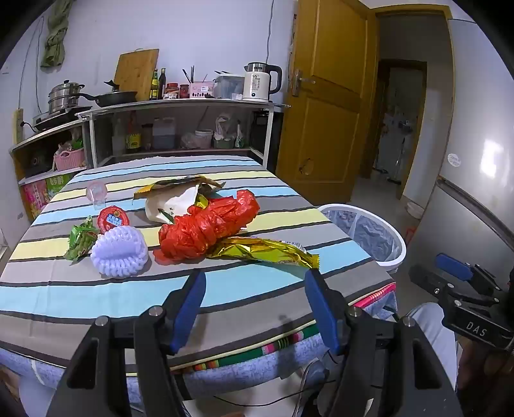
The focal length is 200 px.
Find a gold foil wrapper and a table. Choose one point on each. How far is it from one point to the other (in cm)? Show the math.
Gold foil wrapper: at (267, 252), depth ≈ 20.8 cm
Table: at (96, 289), depth ≈ 15.0 cm
Gap in the image plane ≈ 18.4 cm
Depth gap = 20.8 - 15.0 = 5.8 cm
Total distance = √(gap in the image plane² + depth gap²) = √(18.4² + 5.8²) = 19.3 cm
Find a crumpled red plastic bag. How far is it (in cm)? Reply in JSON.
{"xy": [209, 226], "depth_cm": 20.2}
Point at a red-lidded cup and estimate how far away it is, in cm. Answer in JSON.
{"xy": [113, 219], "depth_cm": 21.3}
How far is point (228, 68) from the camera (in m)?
1.100
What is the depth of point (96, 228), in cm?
23.3
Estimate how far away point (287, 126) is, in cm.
111.6
